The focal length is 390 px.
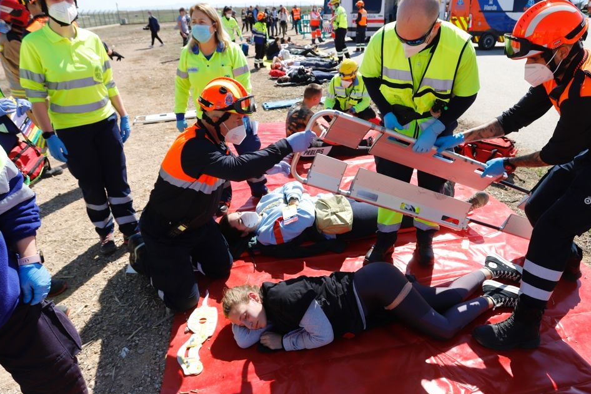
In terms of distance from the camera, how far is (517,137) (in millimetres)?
6855

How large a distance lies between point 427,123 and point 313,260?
170 centimetres

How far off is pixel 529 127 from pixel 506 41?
5649mm

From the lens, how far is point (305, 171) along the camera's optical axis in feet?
19.1

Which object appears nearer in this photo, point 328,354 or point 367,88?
point 328,354

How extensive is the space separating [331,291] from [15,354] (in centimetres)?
180

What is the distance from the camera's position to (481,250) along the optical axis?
381 cm

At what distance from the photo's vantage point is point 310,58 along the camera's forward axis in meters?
14.2

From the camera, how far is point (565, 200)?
8.10 feet

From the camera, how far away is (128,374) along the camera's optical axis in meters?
2.91

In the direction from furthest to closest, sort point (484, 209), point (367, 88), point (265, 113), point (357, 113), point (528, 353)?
point (265, 113)
point (357, 113)
point (484, 209)
point (367, 88)
point (528, 353)

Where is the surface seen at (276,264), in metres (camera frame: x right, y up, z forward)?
(-0.18, -0.66, 3.83)

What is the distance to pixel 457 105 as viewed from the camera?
2.98 meters

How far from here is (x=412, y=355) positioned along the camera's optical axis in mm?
2743

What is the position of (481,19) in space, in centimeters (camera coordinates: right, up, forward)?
(876, 837, 1773)

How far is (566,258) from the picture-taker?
100.0 inches

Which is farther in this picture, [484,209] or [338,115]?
[484,209]

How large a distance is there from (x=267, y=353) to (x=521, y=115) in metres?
2.67

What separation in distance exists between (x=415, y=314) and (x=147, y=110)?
954 centimetres

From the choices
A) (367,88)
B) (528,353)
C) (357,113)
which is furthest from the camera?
(357,113)

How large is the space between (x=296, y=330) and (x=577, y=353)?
1.98 meters

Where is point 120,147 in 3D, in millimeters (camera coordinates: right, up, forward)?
(-1752, 500, 3958)
